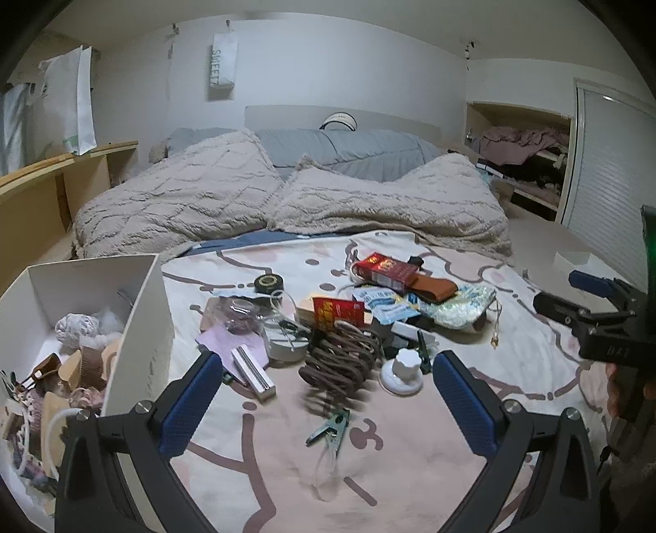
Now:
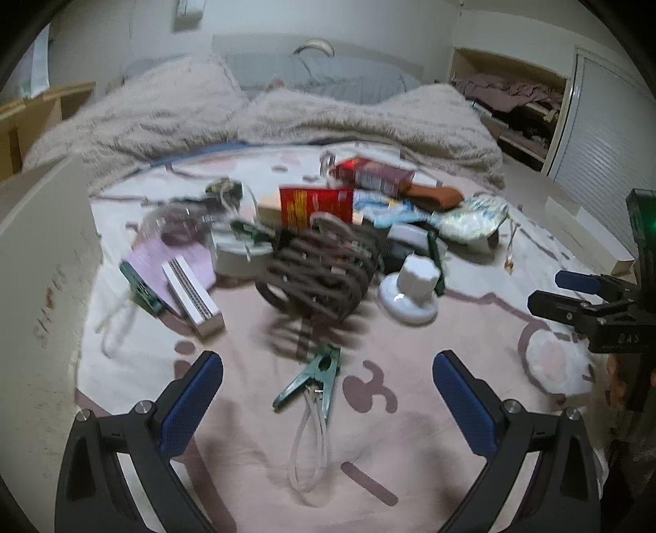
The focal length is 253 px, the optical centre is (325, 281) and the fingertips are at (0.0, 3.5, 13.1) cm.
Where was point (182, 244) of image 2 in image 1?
[242, 333]
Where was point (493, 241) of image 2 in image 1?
[480, 323]
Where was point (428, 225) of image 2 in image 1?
[424, 317]
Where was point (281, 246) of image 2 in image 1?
[314, 344]
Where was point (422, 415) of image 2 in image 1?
[398, 454]
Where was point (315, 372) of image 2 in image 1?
[333, 424]
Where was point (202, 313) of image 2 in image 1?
[263, 385]
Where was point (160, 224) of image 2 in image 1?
[226, 319]
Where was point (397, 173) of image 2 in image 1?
[405, 269]
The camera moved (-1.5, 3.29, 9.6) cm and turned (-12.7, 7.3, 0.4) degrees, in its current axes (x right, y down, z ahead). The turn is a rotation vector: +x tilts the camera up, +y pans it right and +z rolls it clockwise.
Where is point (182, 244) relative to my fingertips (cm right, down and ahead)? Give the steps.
Same point in image 1: (242, 333)
Lens distortion: too large to triangulate
Estimated depth ≈ 20.2 cm
Right of the camera ≈ -13.0 cm
Down from the camera ≈ -3.4 cm
Offset = (right, down, depth) − fingertips = (-13.0, -3.4, 20.2) − (0.0, 3.5, 13.1) = (-13.0, -6.9, 7.1) cm
Between the fingers? no
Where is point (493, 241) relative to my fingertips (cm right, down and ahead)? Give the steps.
Same point in image 1: (480, 323)
Lens distortion: too large to triangulate
Estimated depth ≈ 24.0 cm
Right of the camera ≈ 19.3 cm
Down from the camera ≈ -4.6 cm
Offset = (right, down, depth) − fingertips = (19.3, -4.6, 24.0) − (0.0, 3.5, 13.1) = (19.3, -8.1, 10.9) cm
Between the fingers? no
